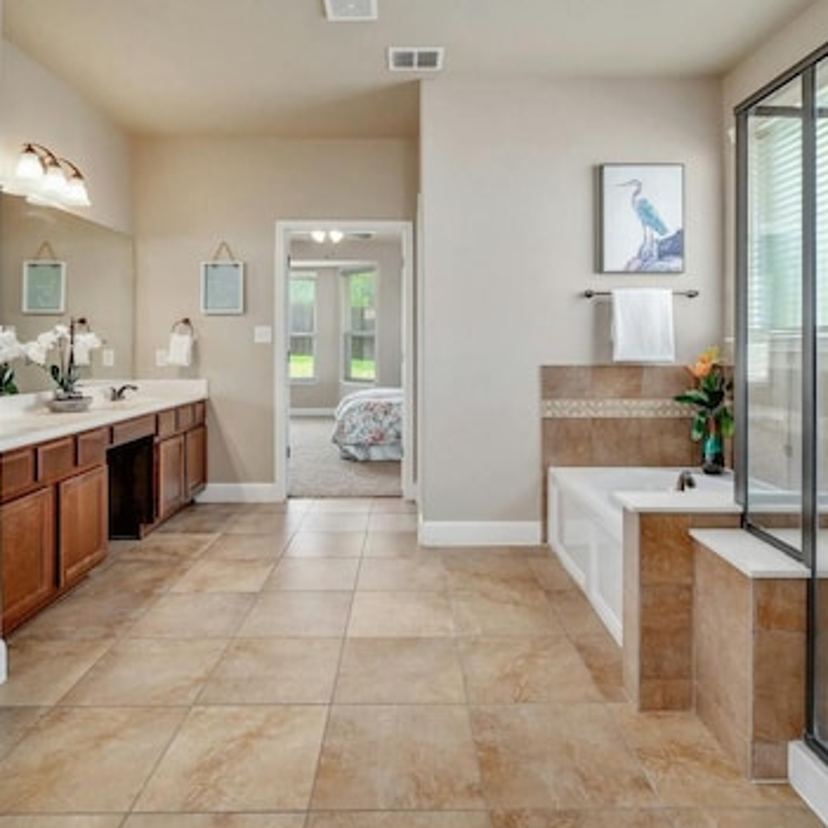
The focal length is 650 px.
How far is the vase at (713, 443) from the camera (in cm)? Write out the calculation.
Opposite edges: (713, 418), (713, 475)
Real size ≈ 30.7 cm
Apparent size = 475 - 418 = 57 px
Depth = focal length × real size / apparent size = 650 × 30.7 / 57 = 350.1 cm
